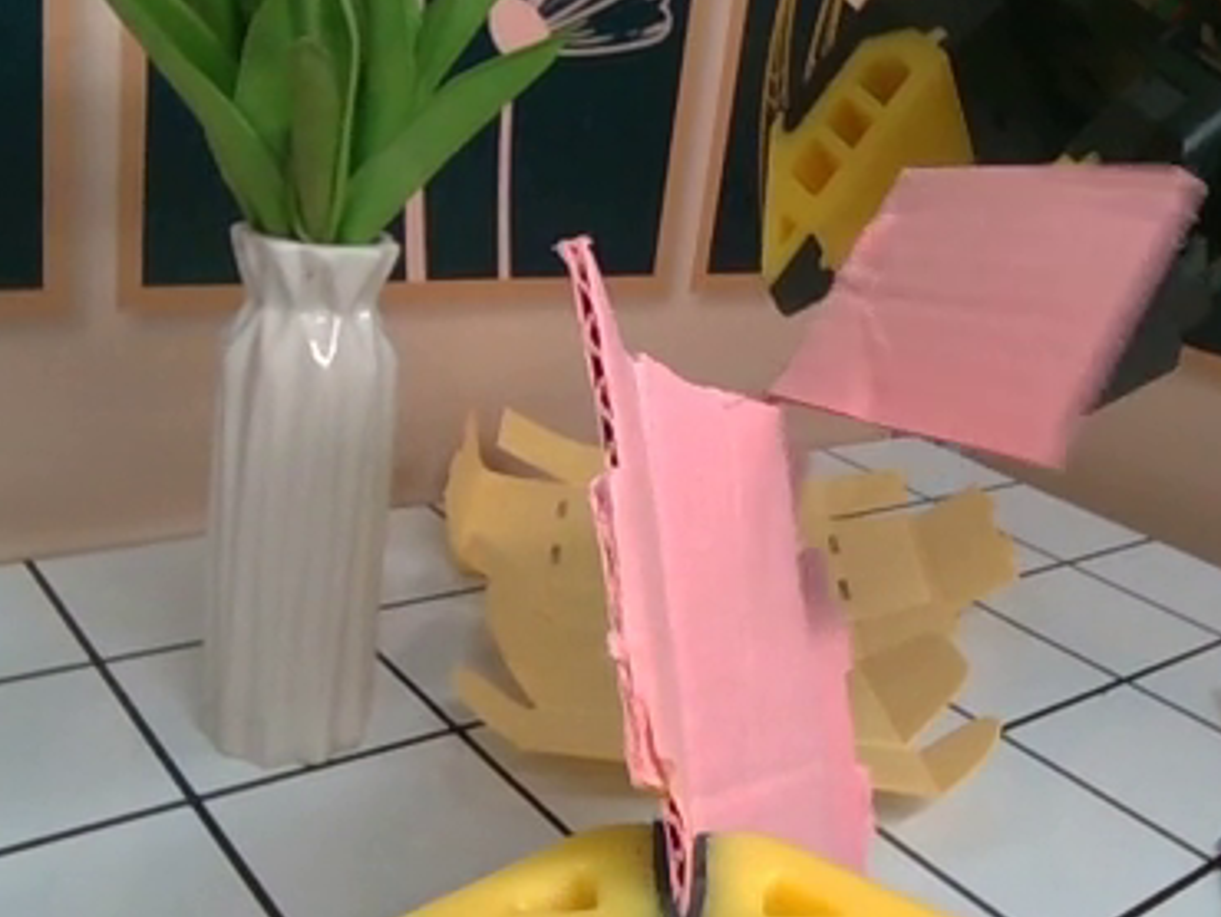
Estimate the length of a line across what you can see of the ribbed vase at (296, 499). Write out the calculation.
Real size: about 5.6 cm
Edge pixels: (214, 493), (388, 507)
Apparent size = sqrt((388 - 214)^2 + (507 - 493)^2) = 175 px
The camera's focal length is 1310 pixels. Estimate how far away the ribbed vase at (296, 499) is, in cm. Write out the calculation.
Depth = focal length * real size / apparent size = 1310 * 5.6 / 175 = 41.9 cm
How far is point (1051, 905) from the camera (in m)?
0.435
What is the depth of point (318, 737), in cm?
44.9
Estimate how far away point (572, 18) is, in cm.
70.7
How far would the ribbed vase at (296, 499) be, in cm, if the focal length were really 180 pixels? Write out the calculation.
Depth = focal length * real size / apparent size = 180 * 5.6 / 175 = 5.8 cm
